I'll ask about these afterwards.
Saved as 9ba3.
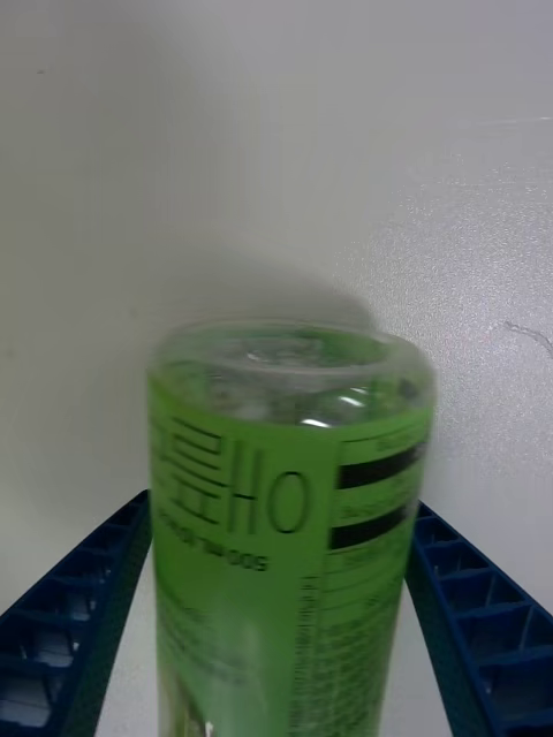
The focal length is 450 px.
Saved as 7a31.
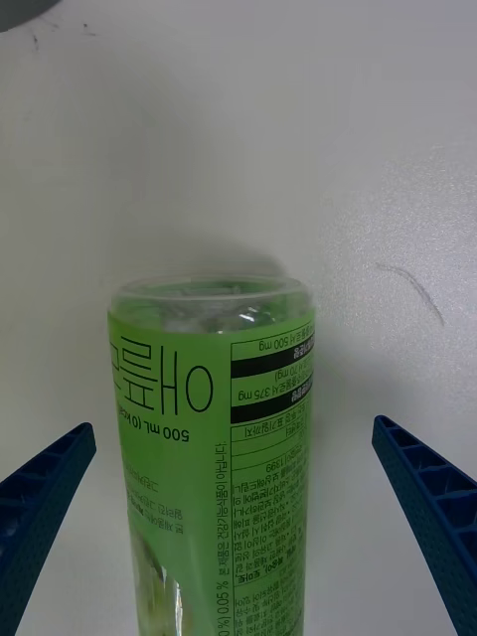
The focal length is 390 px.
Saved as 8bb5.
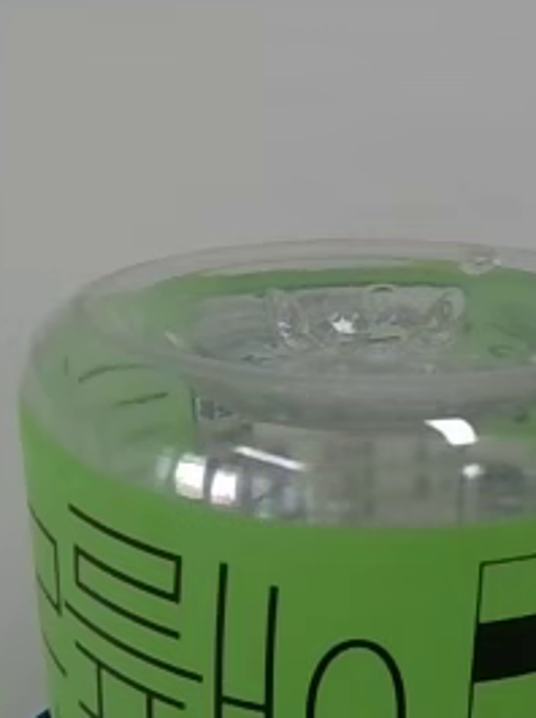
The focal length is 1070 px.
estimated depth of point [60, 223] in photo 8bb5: 35.2 cm.
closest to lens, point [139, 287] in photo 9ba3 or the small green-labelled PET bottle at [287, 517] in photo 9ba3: The small green-labelled PET bottle at [287, 517] in photo 9ba3.
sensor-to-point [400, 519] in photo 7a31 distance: 16.2 cm.
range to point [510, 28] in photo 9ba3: 10.6 cm.
